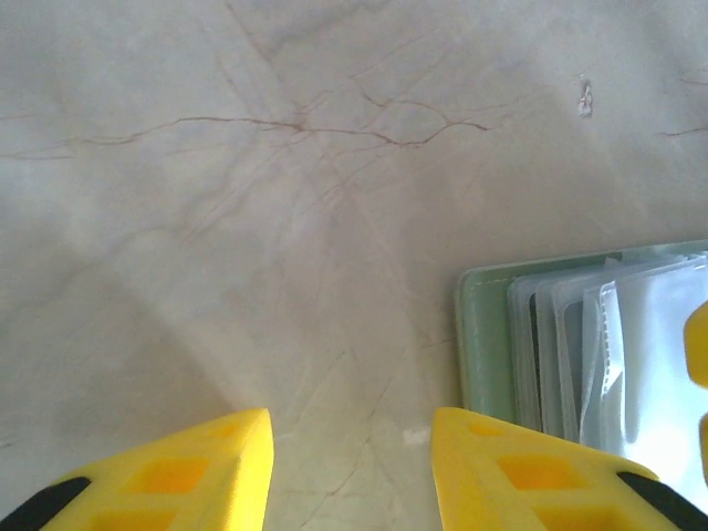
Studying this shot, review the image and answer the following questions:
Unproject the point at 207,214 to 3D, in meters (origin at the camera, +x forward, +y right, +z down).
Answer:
(0.093, -0.030, -0.011)

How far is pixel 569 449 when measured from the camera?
6.9 cm

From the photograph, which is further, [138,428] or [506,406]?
[506,406]

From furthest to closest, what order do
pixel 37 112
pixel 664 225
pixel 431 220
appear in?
pixel 664 225, pixel 431 220, pixel 37 112

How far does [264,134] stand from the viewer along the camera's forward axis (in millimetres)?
97

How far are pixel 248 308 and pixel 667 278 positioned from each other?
108 mm

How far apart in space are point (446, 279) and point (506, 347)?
0.026 meters

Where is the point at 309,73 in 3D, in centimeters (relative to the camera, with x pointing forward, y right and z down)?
(10.1, -0.9, -4.5)

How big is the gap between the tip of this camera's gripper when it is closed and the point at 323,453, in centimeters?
1.3

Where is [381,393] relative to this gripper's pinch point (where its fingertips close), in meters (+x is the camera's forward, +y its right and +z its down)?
(0.012, 0.007, -0.005)

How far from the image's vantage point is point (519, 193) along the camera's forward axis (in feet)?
0.394

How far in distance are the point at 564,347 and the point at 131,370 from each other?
0.101 m

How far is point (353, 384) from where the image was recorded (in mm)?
103

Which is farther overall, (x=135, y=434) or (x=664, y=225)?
(x=664, y=225)

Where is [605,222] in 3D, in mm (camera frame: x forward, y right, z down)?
(131, 78, -13)

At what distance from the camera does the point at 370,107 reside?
0.347 feet

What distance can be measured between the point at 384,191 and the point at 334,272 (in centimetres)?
2.4

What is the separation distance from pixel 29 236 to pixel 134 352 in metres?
0.030

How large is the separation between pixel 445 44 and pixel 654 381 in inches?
4.05

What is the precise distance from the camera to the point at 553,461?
69 millimetres

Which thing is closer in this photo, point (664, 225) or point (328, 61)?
point (328, 61)

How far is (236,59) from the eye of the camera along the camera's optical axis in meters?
0.095

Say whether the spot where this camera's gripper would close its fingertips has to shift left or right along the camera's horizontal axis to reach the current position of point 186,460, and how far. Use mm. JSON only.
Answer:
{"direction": "left", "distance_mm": 27}

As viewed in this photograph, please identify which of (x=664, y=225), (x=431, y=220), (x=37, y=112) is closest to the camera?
(x=37, y=112)

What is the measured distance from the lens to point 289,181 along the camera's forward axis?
9.9 centimetres

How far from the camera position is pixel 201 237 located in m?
0.092

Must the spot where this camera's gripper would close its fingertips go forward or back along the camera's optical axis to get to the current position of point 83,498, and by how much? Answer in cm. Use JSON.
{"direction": "back", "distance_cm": 3.5}
